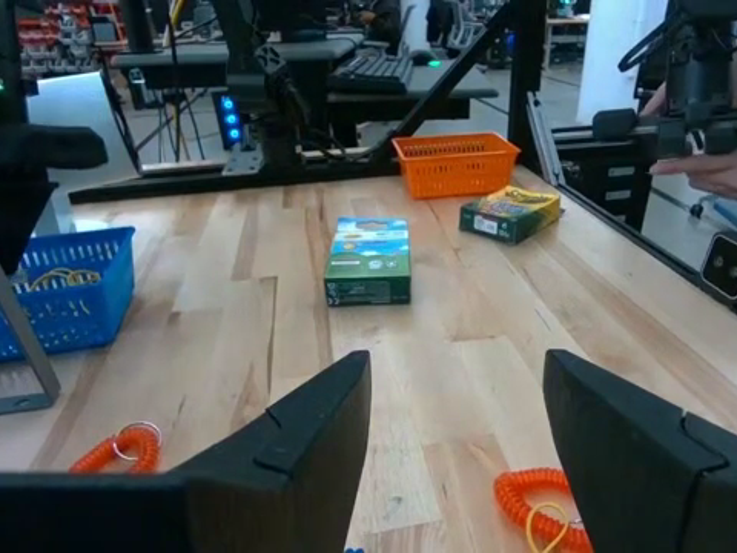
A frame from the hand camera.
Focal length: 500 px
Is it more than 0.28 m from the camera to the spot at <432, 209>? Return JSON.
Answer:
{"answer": true}
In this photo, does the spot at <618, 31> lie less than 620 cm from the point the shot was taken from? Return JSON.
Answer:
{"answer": true}
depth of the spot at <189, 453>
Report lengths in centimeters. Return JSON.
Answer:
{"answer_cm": 30}
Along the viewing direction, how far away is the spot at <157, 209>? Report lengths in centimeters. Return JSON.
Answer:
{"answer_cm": 68}
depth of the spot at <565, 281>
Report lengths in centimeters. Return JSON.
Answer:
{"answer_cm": 44}
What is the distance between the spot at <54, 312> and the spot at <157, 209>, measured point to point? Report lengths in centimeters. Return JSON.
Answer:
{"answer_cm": 33}
